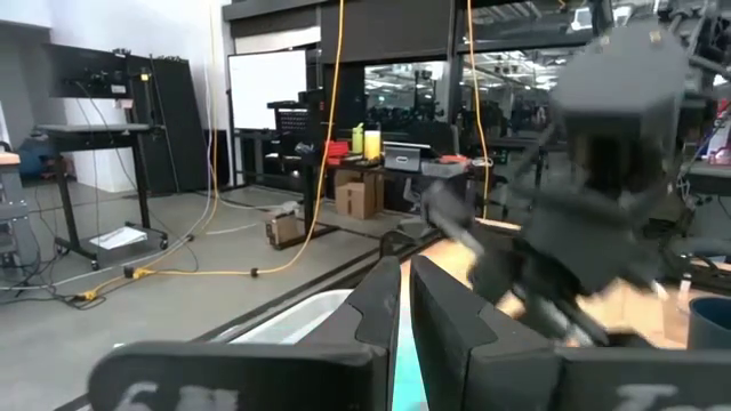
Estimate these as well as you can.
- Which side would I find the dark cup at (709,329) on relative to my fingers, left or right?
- right
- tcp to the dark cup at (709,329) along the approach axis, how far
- 0.163 m
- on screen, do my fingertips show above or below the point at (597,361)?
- above
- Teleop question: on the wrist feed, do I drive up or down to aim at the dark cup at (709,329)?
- down
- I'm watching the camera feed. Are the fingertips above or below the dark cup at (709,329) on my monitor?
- above
